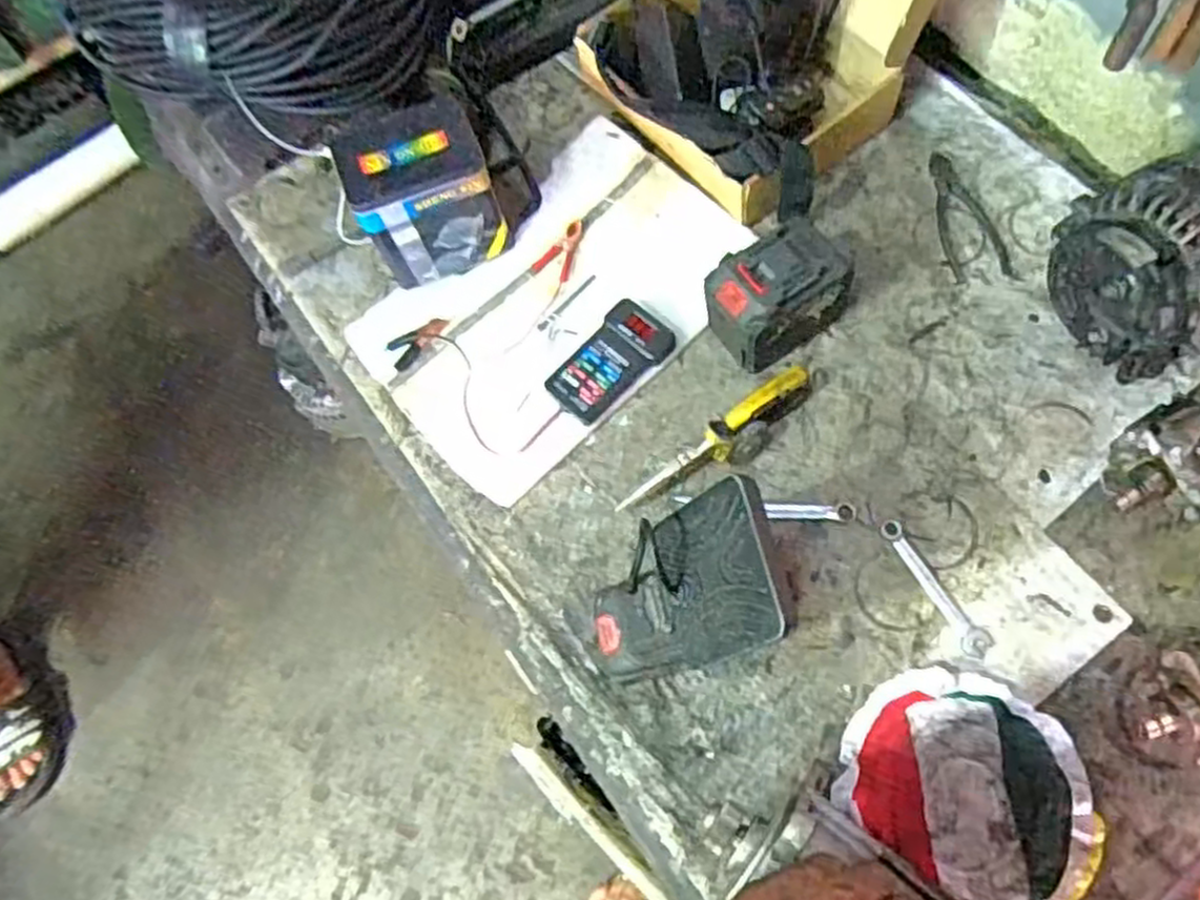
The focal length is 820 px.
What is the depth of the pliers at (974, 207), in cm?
82.1
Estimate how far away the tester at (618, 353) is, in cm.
76.5
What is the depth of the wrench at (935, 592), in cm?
68.7
